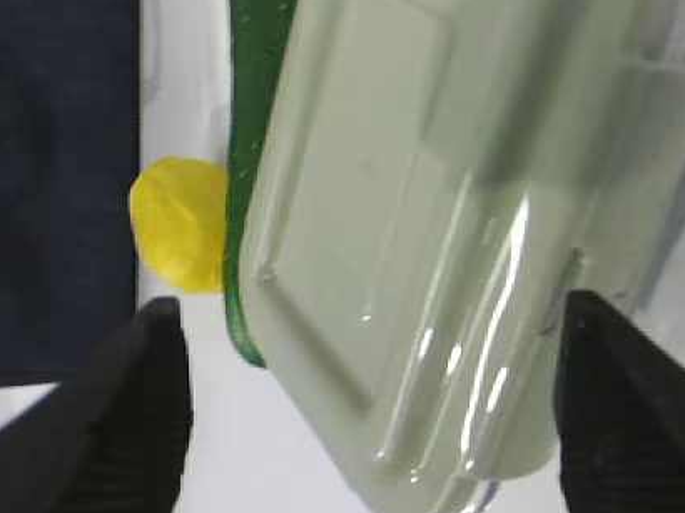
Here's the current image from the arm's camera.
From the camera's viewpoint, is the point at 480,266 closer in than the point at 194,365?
yes

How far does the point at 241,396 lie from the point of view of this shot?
36.8 cm

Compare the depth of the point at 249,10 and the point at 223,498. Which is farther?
the point at 223,498

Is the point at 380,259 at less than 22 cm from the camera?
yes

